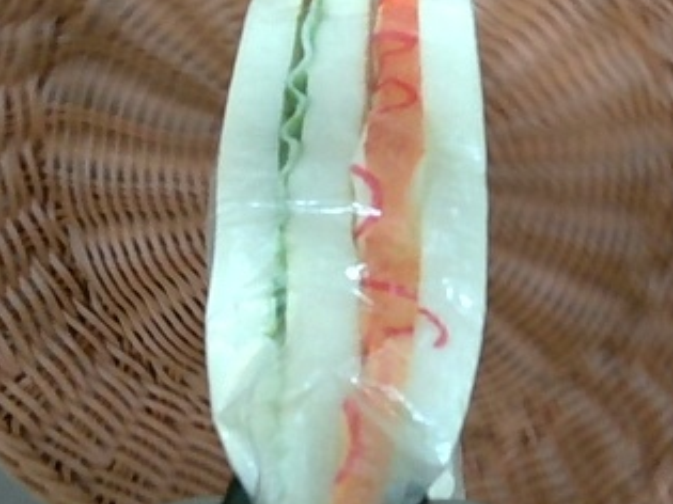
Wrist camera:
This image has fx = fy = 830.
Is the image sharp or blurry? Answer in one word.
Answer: Blurry
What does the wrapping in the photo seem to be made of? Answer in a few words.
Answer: Clear plastic
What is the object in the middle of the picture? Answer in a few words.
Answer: A wrapped sandwich
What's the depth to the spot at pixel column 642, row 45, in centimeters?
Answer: 25.7 centimeters
